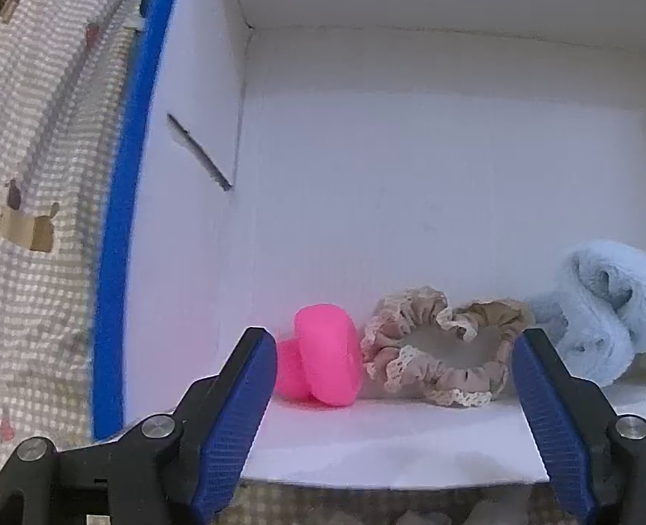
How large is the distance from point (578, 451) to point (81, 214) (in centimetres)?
29.2

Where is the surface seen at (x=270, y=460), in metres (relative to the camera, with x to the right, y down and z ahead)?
(-0.017, 0.058, 0.126)

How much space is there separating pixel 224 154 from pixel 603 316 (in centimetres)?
19.4

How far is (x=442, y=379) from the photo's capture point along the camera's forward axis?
0.205 metres

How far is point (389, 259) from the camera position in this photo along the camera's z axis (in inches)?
9.26

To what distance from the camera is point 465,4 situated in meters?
0.226

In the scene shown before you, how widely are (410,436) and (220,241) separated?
138mm

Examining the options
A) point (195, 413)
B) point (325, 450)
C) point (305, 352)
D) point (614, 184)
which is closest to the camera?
point (195, 413)

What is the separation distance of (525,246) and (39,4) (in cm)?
41.9

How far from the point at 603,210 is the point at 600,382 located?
0.113 m

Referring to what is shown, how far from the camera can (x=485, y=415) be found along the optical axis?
0.586ft

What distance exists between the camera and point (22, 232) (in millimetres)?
266

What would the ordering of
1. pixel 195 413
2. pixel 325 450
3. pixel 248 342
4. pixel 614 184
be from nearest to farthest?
pixel 195 413 → pixel 248 342 → pixel 325 450 → pixel 614 184

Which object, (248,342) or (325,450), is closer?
(248,342)

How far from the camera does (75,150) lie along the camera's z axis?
0.288 metres

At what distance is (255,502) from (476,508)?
100mm

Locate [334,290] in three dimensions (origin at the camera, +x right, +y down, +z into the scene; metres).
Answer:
(0.006, 0.014, 0.236)

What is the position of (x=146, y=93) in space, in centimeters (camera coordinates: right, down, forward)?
(-6.1, -5.4, 13.9)

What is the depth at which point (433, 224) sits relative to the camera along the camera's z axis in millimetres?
236

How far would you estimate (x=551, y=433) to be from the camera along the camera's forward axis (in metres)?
0.080

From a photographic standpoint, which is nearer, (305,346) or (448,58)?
(305,346)

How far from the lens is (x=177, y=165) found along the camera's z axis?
6.73 inches

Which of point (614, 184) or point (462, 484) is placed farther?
point (614, 184)
